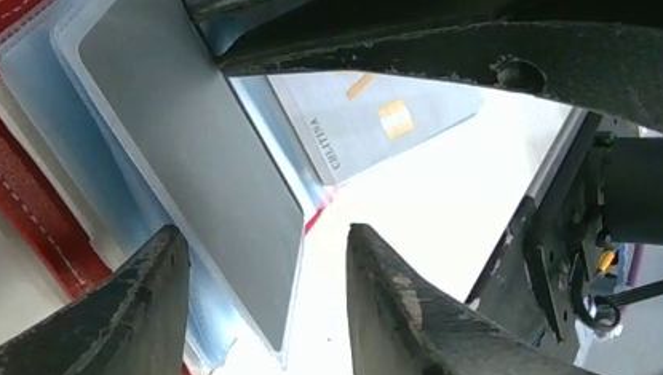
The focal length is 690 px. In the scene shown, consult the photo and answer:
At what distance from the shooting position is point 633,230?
403 mm

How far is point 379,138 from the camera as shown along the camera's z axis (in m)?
0.199

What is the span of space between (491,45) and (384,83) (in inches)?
2.52

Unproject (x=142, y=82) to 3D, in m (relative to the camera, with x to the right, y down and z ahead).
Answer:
(-0.040, -0.022, 0.142)

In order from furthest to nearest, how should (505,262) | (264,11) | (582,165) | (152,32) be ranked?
(582,165)
(505,262)
(264,11)
(152,32)

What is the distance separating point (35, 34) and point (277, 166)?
8.0 cm

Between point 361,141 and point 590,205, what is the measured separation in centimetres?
25.0

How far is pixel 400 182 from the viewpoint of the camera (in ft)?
0.851

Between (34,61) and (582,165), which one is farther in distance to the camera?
(582,165)

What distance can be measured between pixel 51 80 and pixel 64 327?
6.0 cm

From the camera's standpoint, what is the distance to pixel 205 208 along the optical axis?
15.7cm

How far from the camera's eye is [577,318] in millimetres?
408

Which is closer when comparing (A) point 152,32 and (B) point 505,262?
(A) point 152,32

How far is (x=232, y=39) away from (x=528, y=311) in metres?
0.244

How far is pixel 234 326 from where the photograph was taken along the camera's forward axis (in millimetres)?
176

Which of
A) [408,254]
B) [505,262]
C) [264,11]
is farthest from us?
[505,262]

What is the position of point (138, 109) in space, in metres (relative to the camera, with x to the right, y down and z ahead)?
(-0.040, -0.016, 0.139)

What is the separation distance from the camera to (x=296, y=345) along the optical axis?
21.2 cm

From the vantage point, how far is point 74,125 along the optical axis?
134 mm

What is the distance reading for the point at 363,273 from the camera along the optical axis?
4.60 inches

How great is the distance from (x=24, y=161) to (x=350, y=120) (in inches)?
3.65

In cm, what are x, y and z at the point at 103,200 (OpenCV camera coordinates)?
(-4.8, 0.3, 14.0)

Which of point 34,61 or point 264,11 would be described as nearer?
point 34,61
